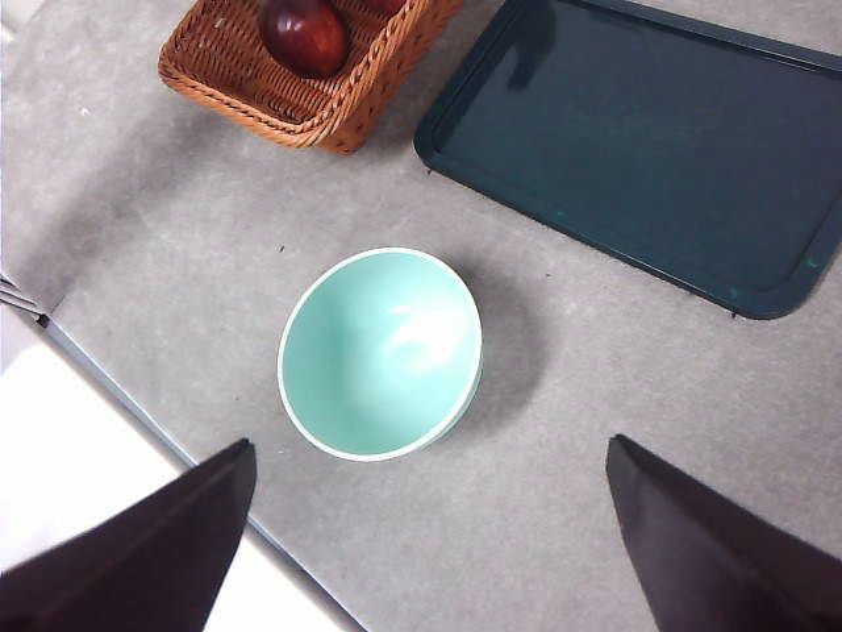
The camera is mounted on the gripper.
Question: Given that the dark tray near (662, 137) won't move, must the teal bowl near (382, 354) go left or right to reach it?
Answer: right

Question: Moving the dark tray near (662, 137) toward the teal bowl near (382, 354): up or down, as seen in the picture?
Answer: down

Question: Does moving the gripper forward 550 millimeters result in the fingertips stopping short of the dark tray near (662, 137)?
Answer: no

